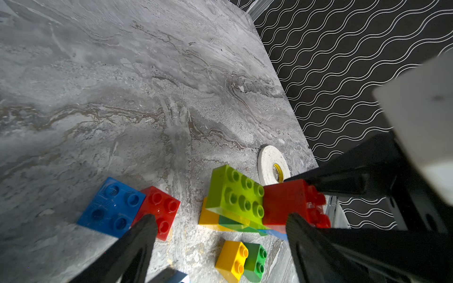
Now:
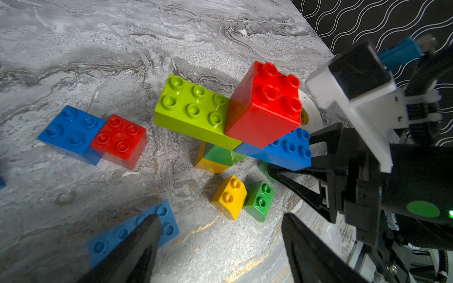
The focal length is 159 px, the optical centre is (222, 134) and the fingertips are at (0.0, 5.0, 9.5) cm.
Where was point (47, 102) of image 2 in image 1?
[59, 153]
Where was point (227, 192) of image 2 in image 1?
[237, 261]
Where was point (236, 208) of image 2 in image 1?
[240, 275]
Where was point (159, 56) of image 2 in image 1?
[177, 105]
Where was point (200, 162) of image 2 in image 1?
[210, 225]
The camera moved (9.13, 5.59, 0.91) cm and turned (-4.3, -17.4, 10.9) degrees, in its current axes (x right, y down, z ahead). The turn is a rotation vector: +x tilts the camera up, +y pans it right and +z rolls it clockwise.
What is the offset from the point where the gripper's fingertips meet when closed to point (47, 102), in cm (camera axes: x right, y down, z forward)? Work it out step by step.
Same point in image 1: (59, 153)
Lens distortion: small
Corrected for the turn = (59, 153) rotated by (4.3, 17.4, -10.9) degrees = (141, 158)
Parallax in x = 141 - 47 = 94 px
Pixels from centre = 141 - 222 = -81 px
Depth = (focal length * move right - pixels from centre * move ahead) / parallax = (159 * 9.13 - (-81) * 0.91) / 94 = (1451.67 - (-73.71)) / 94 = 1525.38 / 94 = 16.2 cm
Right of the camera: about -18.0 cm
Down from the camera: about -3.0 cm
From the fingertips = (right, down, depth) - fingertips = (-18.0, -3.0, 16.2) - (0.0, 5.0, 9.5) = (-18.0, -8.0, 6.7) cm
Would closing now pinch that exact spot? no
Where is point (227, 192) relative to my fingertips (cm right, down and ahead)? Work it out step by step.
Same point in image 1: (237, 261)
Lens distortion: small
Corrected for the turn = (237, 261) rotated by (4.3, 17.4, -10.9) degrees = (311, 244)
Parallax in x = 311 - 227 = 84 px
Pixels from centre = 311 - 222 = 89 px
Depth = (focal length * move right - pixels from centre * move ahead) / parallax = (159 * 9.13 - 89 * 0.91) / 84 = (1451.67 - 80.99) / 84 = 1370.68 / 84 = 16.3 cm
Right of the camera: about 0.4 cm
Down from the camera: about 5.6 cm
From the fingertips = (right, down, depth) - fingertips = (0.4, 5.6, 16.3) - (0.0, 5.0, 9.5) = (0.4, 0.6, 6.8) cm
Would closing now pinch that exact spot? no
